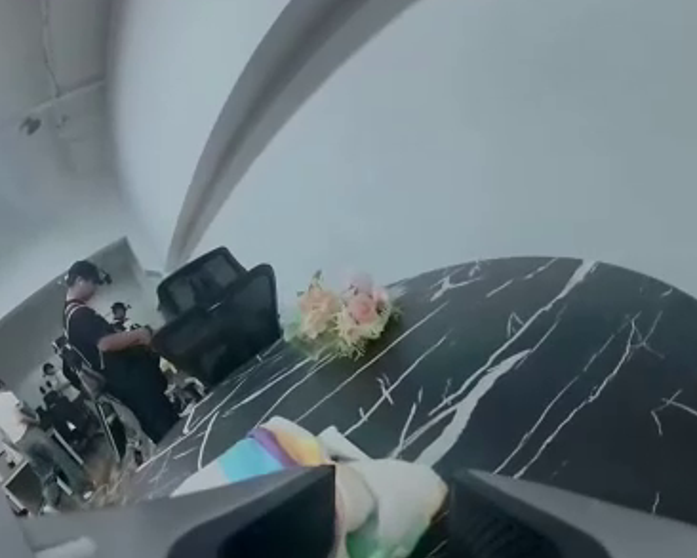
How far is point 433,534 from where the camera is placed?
0.118 m

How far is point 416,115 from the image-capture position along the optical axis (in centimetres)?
70.8

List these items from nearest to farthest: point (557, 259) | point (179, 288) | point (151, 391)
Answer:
point (557, 259), point (179, 288), point (151, 391)

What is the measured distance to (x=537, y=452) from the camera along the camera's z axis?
13.0 centimetres

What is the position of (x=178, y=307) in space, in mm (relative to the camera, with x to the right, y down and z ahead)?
(-604, 84, 962)

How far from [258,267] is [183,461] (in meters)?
0.833

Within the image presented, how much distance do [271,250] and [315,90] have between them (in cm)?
86.3

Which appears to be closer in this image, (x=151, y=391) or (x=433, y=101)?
(x=433, y=101)

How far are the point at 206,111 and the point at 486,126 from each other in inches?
42.29

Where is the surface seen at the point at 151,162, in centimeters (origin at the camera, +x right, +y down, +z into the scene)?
(-142.0, -86.2, 189.5)

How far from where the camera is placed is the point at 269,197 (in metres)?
1.339

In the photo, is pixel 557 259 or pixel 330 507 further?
pixel 557 259

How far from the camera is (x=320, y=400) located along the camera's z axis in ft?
1.059

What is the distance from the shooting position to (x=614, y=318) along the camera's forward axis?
19.1cm

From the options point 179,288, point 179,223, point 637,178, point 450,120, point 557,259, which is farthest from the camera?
point 179,223

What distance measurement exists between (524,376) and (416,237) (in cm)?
72.3

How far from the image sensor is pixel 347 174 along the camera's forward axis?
96.0cm

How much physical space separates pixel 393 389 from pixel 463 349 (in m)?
0.085

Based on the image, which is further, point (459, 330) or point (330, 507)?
point (459, 330)

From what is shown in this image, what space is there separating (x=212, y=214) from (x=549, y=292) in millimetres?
2002

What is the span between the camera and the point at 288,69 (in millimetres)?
916

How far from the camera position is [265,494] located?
6.4cm

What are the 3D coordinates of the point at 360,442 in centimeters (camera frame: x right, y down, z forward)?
(0.8, 14.1, 22.2)
